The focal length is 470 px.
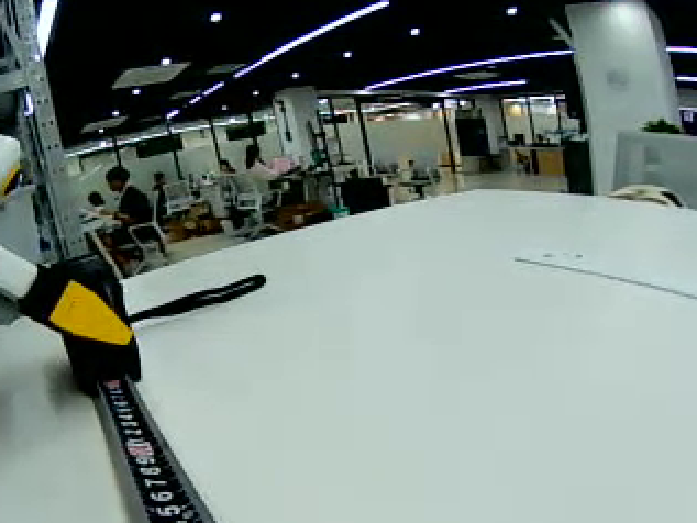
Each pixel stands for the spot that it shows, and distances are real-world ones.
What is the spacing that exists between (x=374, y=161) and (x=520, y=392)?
5951 mm

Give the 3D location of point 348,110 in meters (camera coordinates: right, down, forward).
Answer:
(0.090, -2.058, 6.175)

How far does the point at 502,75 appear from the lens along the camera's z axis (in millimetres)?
6218

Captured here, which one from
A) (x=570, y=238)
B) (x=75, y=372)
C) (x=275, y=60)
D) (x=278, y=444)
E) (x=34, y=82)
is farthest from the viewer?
(x=275, y=60)

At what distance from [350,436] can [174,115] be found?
628.7 cm

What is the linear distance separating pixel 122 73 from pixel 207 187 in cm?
184.7

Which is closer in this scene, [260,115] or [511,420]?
[511,420]

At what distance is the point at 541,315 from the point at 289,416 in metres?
0.19

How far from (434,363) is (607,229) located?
0.45 meters

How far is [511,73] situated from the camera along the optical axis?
617.2 cm

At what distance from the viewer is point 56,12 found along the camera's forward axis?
275.8cm

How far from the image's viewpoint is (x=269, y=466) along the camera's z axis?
16.9 centimetres

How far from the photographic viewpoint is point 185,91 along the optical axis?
18.697ft

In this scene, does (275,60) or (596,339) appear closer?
(596,339)

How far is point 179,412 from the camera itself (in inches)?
8.63

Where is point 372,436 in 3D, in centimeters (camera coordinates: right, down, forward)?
(1.2, 7.1, 18.5)

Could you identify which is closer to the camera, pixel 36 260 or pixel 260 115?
pixel 36 260

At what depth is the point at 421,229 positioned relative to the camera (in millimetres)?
649

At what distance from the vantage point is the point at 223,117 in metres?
5.93

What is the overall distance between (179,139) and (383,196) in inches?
106.60

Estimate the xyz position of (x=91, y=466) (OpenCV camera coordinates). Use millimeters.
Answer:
(-115, 92, 173)

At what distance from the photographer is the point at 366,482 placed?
15.6 centimetres

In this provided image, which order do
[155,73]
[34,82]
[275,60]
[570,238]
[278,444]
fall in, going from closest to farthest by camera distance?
[278,444] → [570,238] → [34,82] → [155,73] → [275,60]
